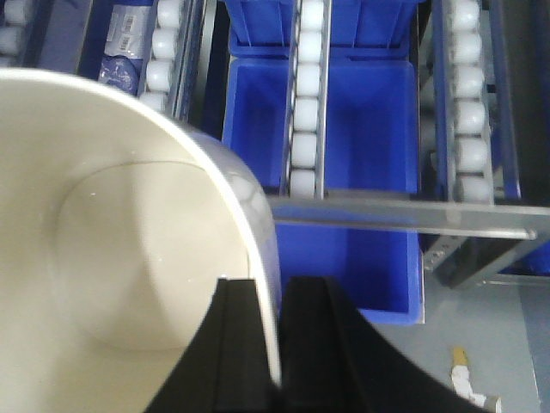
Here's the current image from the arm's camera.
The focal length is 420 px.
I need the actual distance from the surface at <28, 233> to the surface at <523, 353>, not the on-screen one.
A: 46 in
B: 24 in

A

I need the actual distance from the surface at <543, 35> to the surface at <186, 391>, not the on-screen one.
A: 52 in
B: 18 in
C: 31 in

B

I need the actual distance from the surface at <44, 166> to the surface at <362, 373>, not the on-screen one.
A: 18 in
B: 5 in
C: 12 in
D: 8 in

B

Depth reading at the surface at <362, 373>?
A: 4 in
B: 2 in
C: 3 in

C

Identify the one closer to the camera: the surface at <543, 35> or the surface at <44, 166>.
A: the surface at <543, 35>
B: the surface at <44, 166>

B

